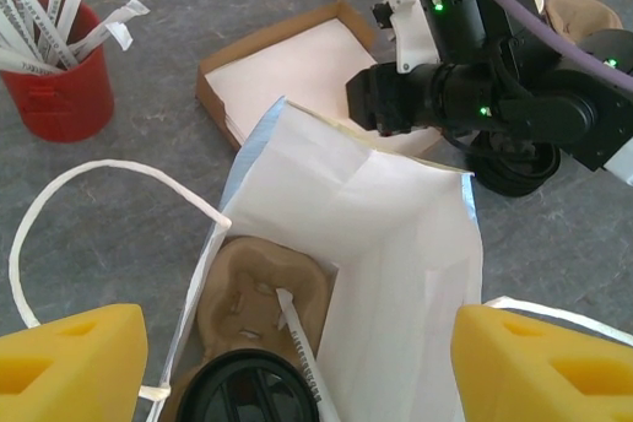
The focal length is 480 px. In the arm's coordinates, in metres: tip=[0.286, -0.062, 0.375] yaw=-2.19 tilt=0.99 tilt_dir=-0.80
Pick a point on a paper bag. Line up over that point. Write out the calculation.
Paper bag: pixel (387, 220)
Where the gripper would land: (202, 390)
Error right in the image ≈ 0.107 m
Error up in the image ≈ 0.100 m
Image right, in the arm's axes = (cos(yaw), sin(yaw)) = (cos(-2.19), sin(-2.19)) = (-0.580, -0.814)
Image up, in the arm's axes = (-sin(yaw), cos(yaw)) = (0.814, -0.580)
Move = error right · image right + error up · image up = 0.107 · (-0.580, -0.814) + 0.100 · (0.814, -0.580) = (0.019, -0.145) m
New position = tip + move = (0.286, -0.062) + (0.019, -0.145) = (0.305, -0.207) m
Length of the move = √(0.019² + (-0.145)²) = 0.146 m
Lined up already (within 0.02 m)? 0.146 ≥ 0.02, so no
